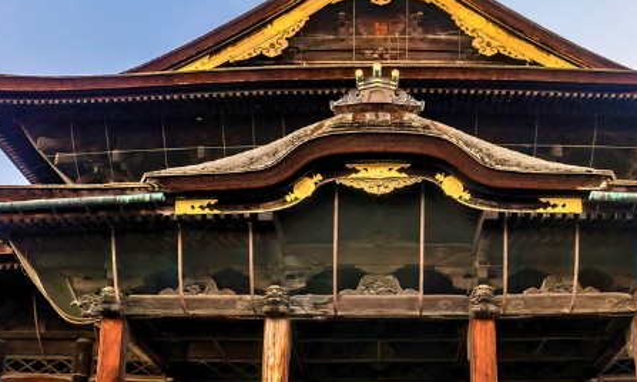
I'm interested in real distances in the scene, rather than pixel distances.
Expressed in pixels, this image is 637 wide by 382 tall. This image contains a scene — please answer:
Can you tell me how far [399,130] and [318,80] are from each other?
661cm

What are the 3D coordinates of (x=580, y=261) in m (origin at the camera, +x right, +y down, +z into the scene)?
(4.88, 1.30, 13.05)

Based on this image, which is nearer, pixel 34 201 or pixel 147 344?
pixel 34 201

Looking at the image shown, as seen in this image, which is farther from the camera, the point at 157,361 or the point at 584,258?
the point at 157,361

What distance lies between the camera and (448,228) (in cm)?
1347

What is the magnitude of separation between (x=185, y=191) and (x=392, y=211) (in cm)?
370

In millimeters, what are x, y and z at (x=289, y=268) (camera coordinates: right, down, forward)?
(-517, 1472, 13706)

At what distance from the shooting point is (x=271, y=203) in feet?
42.8

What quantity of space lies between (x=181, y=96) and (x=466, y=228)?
30.4ft

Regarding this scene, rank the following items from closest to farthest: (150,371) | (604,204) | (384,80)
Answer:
(604,204)
(384,80)
(150,371)

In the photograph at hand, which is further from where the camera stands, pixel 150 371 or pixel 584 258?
pixel 150 371

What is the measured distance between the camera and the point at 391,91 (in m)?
14.6

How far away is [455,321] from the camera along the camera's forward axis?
563 inches

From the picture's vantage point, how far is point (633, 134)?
1918 cm

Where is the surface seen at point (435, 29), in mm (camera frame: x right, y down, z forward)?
(3382, -4602, 21033)

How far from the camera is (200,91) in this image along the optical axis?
1938 centimetres

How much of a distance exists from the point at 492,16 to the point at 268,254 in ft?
35.1

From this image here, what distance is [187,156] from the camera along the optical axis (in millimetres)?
20317

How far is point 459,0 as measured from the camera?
20553mm

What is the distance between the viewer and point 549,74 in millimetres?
18494

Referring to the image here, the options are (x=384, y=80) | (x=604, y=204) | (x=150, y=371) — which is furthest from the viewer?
(x=150, y=371)

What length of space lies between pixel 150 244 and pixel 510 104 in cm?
1026

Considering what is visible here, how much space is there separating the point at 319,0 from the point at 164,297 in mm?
10972
